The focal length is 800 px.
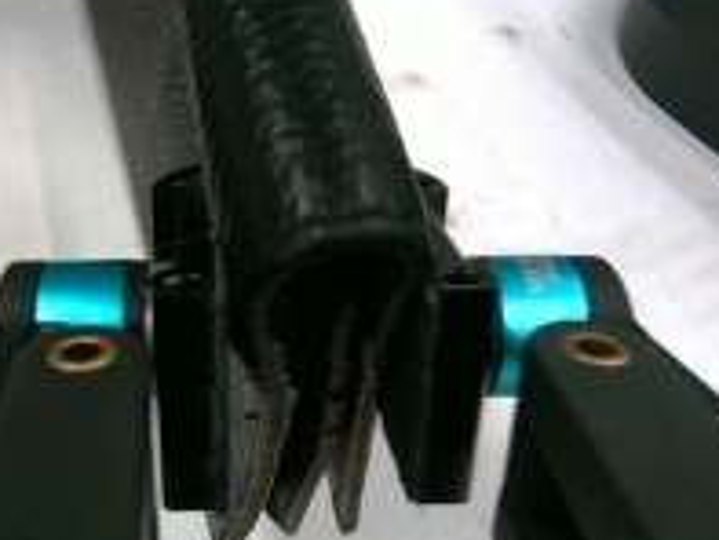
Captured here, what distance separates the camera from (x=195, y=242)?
9.4 cm

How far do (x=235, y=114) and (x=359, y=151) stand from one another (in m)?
0.015

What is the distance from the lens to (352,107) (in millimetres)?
89

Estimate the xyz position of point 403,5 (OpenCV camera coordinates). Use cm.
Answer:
(1.7, -11.3, 34.6)

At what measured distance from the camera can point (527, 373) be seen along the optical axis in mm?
82

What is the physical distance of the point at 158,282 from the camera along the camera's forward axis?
0.276ft

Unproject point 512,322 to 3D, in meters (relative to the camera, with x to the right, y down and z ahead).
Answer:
(0.016, 0.006, 0.090)

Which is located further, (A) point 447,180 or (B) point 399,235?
(A) point 447,180

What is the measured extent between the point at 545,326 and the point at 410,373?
0.050 ft

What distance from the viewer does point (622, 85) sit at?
0.306 m

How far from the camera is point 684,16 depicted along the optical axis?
1.093 ft

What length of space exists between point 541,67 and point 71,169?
18.0 centimetres

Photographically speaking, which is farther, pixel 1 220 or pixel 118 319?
pixel 1 220

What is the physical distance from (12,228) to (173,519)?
12.1cm

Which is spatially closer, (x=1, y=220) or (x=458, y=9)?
(x=1, y=220)

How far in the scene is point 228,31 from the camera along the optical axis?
9.5 cm

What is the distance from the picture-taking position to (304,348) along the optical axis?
9.0cm

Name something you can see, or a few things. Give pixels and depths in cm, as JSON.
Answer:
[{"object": "black wallet", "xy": [297, 290], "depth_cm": 8.5}]
